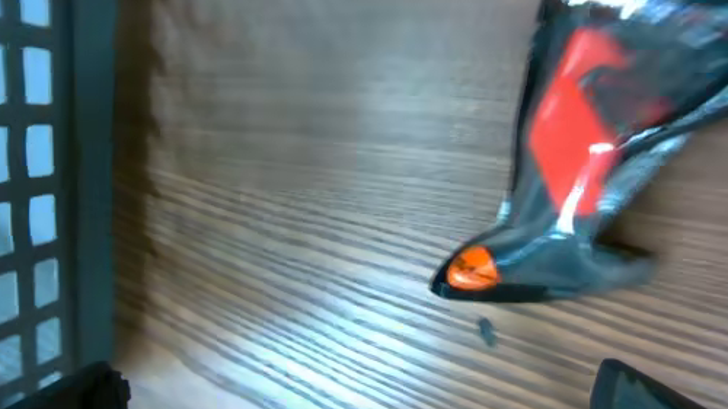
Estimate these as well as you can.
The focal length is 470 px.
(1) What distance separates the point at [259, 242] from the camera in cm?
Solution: 24.8 centimeters
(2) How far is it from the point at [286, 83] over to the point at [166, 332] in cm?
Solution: 17.9 centimeters
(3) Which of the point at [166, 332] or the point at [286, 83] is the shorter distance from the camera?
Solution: the point at [286, 83]
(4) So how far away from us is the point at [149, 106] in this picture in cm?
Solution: 26.8 centimeters
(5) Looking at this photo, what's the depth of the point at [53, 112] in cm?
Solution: 23.6 centimeters
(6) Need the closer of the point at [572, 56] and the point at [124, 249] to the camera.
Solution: the point at [572, 56]
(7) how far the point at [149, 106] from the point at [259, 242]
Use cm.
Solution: 10.3 centimeters
